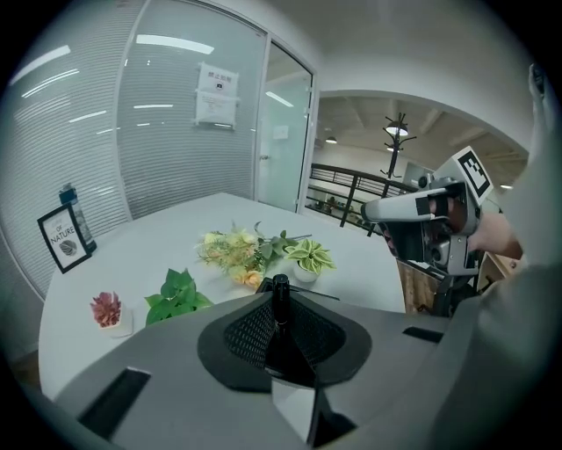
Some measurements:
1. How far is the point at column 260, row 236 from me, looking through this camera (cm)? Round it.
36
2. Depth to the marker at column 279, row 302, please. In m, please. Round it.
0.10
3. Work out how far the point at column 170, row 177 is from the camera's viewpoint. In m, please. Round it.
0.72
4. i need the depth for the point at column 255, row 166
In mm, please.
1247
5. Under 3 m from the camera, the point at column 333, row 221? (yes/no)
Yes.
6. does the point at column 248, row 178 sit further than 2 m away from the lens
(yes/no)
No.
